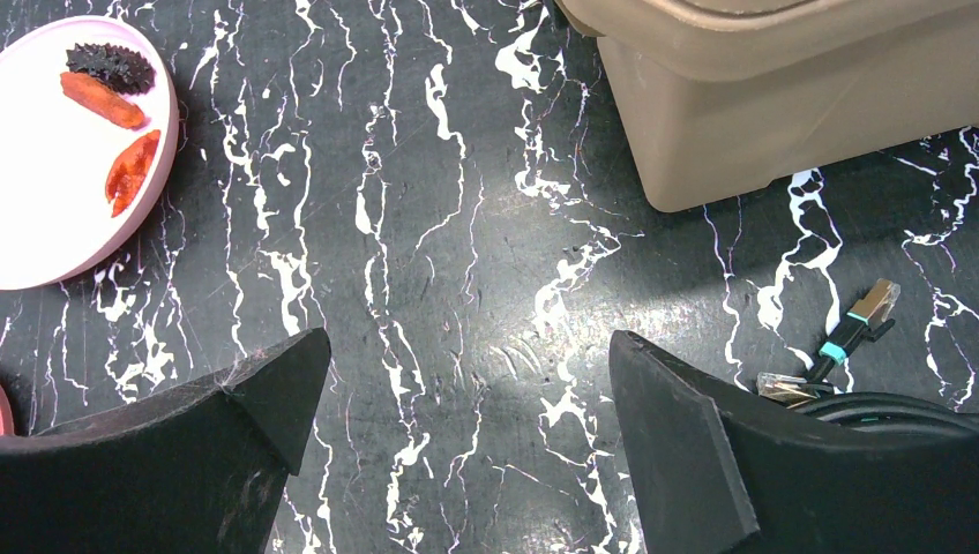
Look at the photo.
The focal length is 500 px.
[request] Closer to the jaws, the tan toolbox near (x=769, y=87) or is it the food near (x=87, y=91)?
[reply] The tan toolbox.
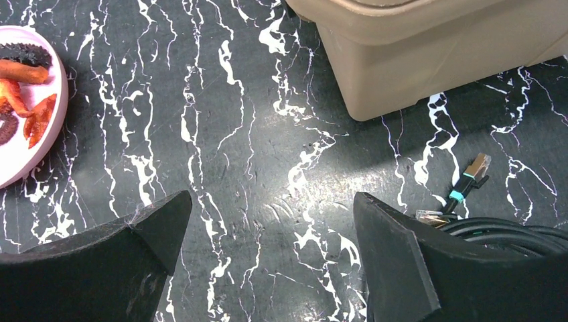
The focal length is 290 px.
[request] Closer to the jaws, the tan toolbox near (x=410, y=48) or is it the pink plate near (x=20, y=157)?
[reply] The tan toolbox.
